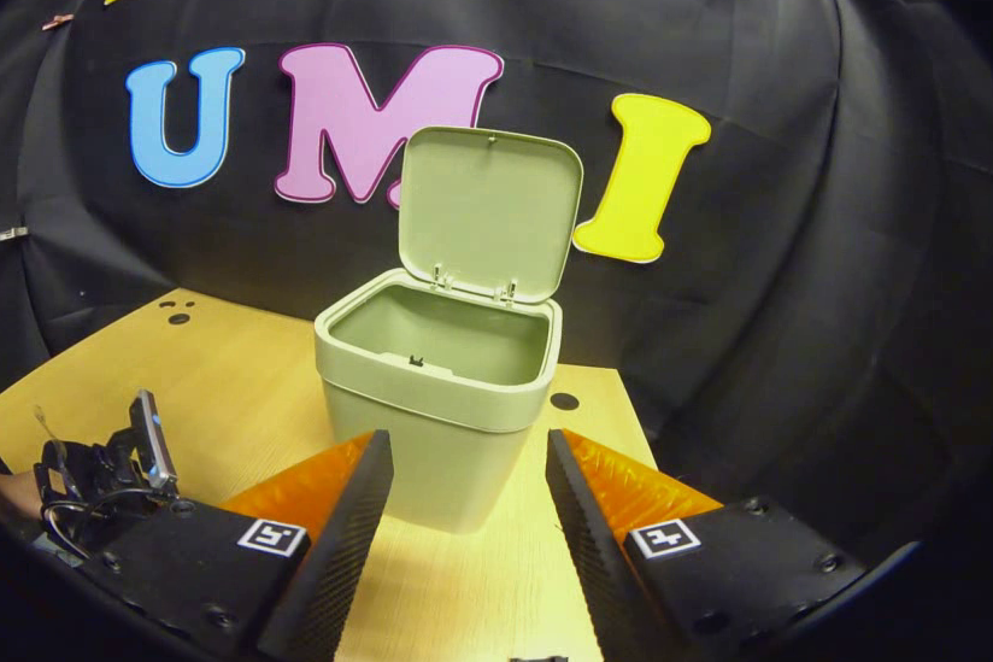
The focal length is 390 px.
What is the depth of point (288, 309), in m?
0.785
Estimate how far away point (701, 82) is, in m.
0.442
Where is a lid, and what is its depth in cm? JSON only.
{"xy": [488, 181], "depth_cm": 39.3}
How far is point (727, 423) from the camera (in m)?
0.624
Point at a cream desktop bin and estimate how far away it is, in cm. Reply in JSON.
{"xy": [440, 341], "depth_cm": 50.1}
